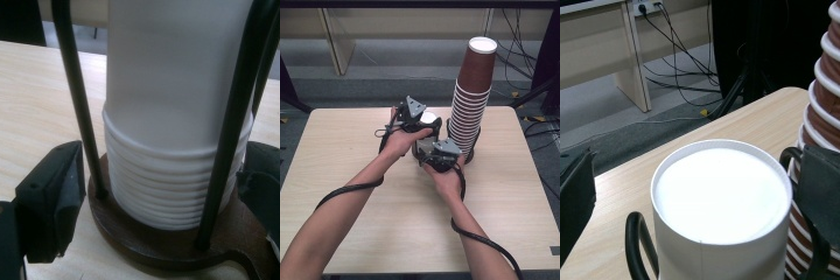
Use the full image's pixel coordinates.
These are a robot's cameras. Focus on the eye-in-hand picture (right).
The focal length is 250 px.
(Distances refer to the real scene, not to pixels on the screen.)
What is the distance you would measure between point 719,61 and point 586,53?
2.281 feet

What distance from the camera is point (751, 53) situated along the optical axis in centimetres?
124.1

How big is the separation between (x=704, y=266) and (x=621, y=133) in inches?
57.70

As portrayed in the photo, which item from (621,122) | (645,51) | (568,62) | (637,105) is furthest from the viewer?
(637,105)

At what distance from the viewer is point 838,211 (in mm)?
83

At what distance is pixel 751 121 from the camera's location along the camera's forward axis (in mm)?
407

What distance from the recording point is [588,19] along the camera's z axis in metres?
1.19

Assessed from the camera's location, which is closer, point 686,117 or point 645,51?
point 645,51

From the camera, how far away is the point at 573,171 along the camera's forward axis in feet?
0.25

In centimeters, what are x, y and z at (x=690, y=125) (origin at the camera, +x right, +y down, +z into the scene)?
(-6.2, -8.6, 150.4)

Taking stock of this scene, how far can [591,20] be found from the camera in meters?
1.20

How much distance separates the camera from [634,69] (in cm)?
145.7

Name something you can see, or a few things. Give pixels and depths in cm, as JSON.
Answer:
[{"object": "top white cup", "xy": [721, 195], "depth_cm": 10.5}]

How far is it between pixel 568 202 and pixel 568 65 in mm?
1383

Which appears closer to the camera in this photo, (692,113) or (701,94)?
(692,113)

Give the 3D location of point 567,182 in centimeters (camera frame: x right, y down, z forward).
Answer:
(-4.0, 1.3, 7.3)

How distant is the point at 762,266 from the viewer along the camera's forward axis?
0.269ft
